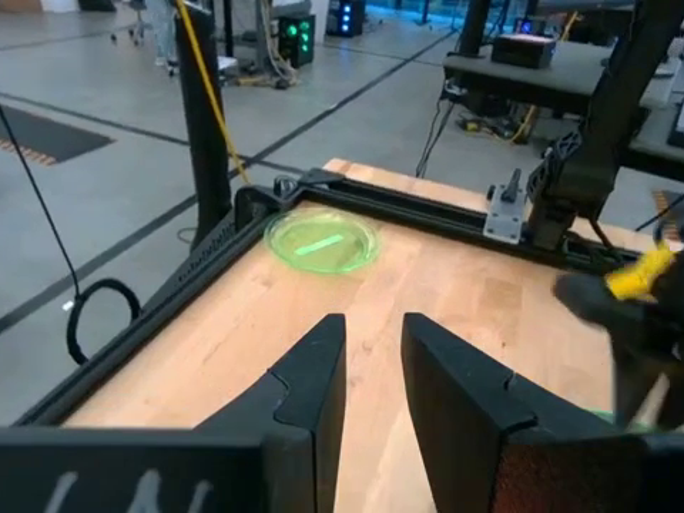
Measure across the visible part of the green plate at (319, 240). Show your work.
Physical span ≈ 15.2 cm
Edges: (267, 240), (376, 240)
Span in pixels = 376 - 267 = 109 px
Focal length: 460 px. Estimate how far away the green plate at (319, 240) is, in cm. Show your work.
Distance from the camera = focal length · physical span / span in pixels = 460 · 15.2 / 109 = 64.1 cm
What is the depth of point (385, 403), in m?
0.43
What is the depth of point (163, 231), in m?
2.16
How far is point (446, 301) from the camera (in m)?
0.56
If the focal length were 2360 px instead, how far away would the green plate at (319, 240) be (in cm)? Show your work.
Distance from the camera = focal length · physical span / span in pixels = 2360 · 15.2 / 109 = 329.1 cm
